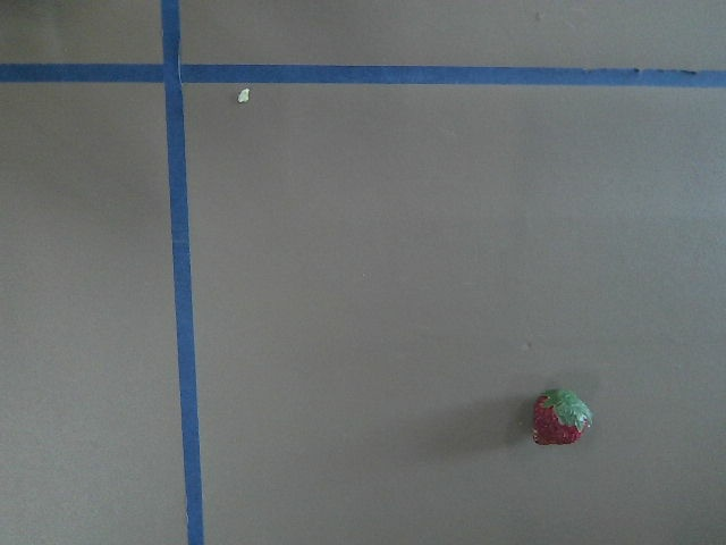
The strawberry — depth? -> 30.2 cm
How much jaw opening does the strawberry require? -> 3.2 cm
